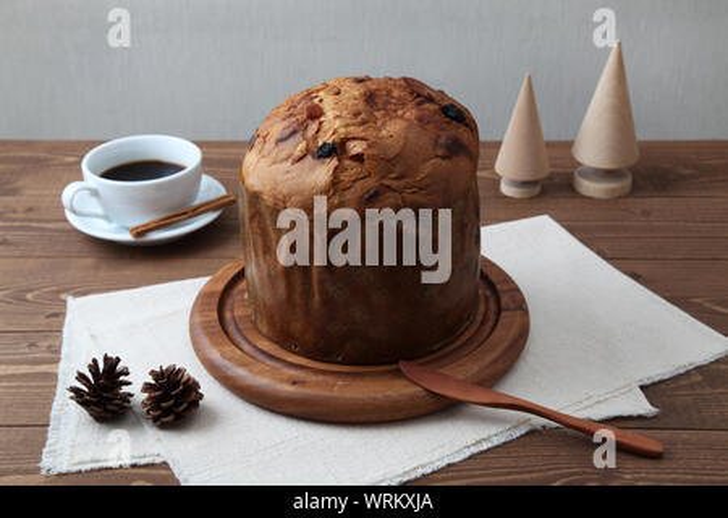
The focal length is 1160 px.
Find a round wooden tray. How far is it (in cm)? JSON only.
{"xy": [338, 381], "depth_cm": 85.5}
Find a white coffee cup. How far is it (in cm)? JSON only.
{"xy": [138, 191], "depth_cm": 105.3}
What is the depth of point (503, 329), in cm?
91.4
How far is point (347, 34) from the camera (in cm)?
145.1
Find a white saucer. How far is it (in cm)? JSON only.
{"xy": [154, 235], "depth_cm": 106.0}
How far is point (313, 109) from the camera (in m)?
0.875
